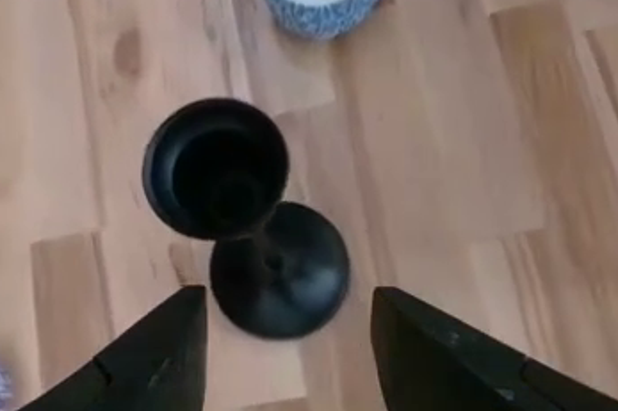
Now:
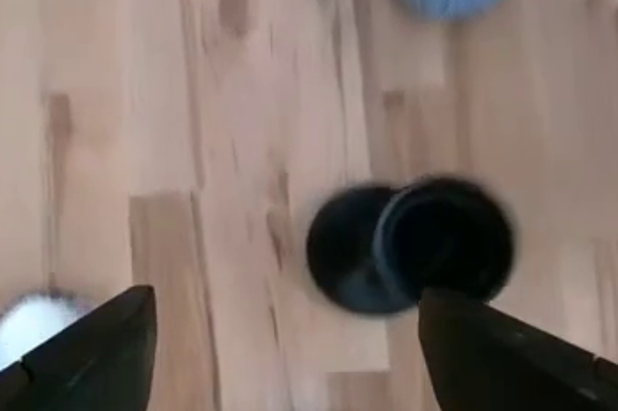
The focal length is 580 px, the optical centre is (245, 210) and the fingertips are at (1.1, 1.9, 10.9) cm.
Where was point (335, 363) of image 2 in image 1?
[249, 396]
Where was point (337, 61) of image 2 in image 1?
[228, 90]
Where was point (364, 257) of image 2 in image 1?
[266, 277]
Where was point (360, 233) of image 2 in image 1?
[261, 254]
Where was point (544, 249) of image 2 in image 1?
[454, 252]
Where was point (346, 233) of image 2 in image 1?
[247, 256]
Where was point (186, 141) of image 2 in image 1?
[86, 183]
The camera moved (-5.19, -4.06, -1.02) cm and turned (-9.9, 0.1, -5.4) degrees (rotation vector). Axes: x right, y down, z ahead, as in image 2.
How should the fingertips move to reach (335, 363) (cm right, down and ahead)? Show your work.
Match in image 1: (249, 396)
Lens distortion: small
Without the rotation = (249, 396) rotated by (9.9, -0.1, 5.4) degrees = (236, 290)
Disparity in x = 236 - 335 = -99 px
Pixels from centre = 236 - 245 = -9 px
Depth = (focal length * move right - pixels from centre * move ahead) / disparity = (580 * (-5.19) - (-9) * (-1.02)) / (-99) = (-3010.2 - 9.18) / (-99) = -3019.38 / (-99) = 30.5 cm
Right of the camera = (x - centre x) * depth / focal length = (335 - 245) * 30.5 / 580 = 4.7 cm
Down from the camera = (y - centre y) * depth / focal length = (363 - 210) * 30.5 / 580 = 8.0 cm
Offset = (right, down, depth) - fingertips = (4.7, 8.0, 30.5) - (1.1, 1.9, 10.9) = (3.6, 6.1, 19.6) cm
Between the fingers? no
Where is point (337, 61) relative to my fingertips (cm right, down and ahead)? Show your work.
Match in image 1: (228, 90)
Lens distortion: small
Without the rotation = (228, 90) rotated by (9.9, -0.1, 5.4) degrees = (243, -21)
Disparity in x = 243 - 337 = -94 px
Pixels from centre = 243 - 245 = -2 px
Depth = (focal length * move right - pixels from centre * move ahead) / disparity = (580 * (-5.19) - (-2) * (-1.02)) / (-94) = (-3010.2 - 2.04) / (-94) = -3012.24 / (-94) = 32.0 cm
Right of the camera = (x - centre x) * depth / focal length = (337 - 245) * 32.0 / 580 = 5.1 cm
Down from the camera = (y - centre y) * depth / focal length = (61 - 210) * 32.0 / 580 = -8.2 cm
Offset = (right, down, depth) - fingertips = (5.1, -8.2, 32.0) - (1.1, 1.9, 10.9) = (4.0, -10.1, 21.1) cm
Between the fingers? no
